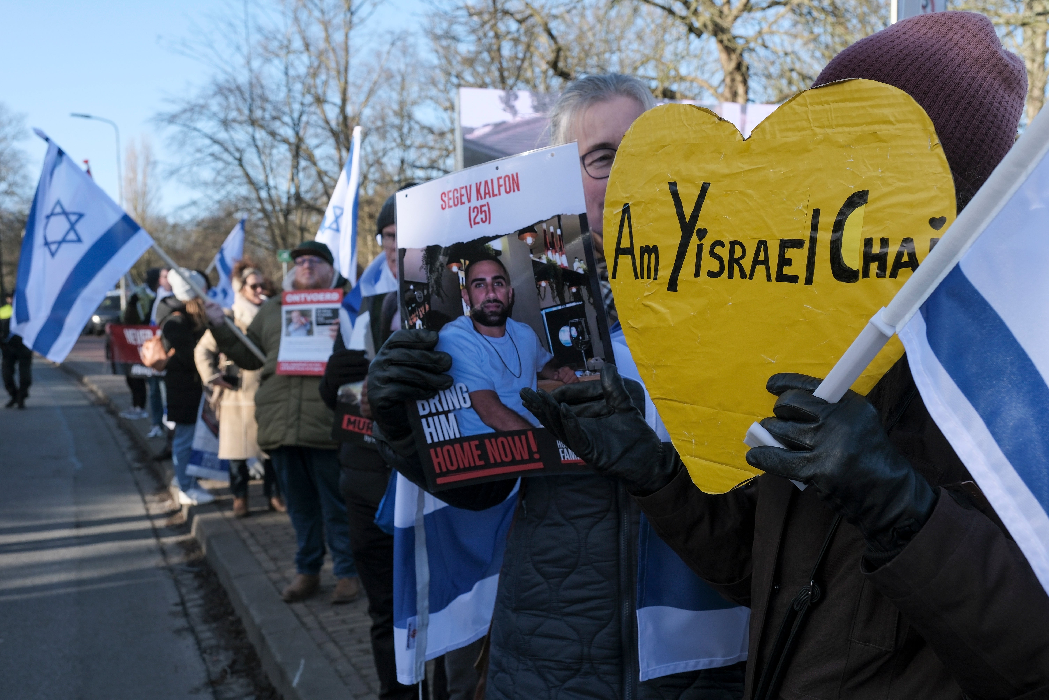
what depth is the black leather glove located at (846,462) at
Looking through the camera, the black leather glove located at (846,462) is about 3.8ft away.
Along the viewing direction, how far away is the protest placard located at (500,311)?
In this image, the depth of the protest placard located at (500,311) is roughly 5.3ft.
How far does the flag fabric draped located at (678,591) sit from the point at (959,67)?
The flag fabric draped located at (678,591) lies at a distance from the point at (959,67) of about 2.4ft.
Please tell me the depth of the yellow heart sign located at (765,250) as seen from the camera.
The yellow heart sign located at (765,250) lies at roughly 4.2ft from the camera.
